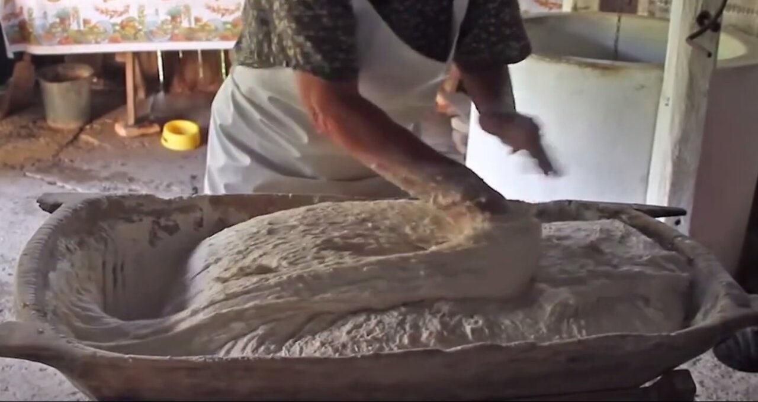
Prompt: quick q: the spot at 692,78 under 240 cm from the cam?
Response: no

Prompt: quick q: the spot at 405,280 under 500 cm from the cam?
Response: yes

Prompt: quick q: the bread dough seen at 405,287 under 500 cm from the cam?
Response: yes

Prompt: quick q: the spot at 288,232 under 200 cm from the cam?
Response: no

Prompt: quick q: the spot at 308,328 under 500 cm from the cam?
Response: yes

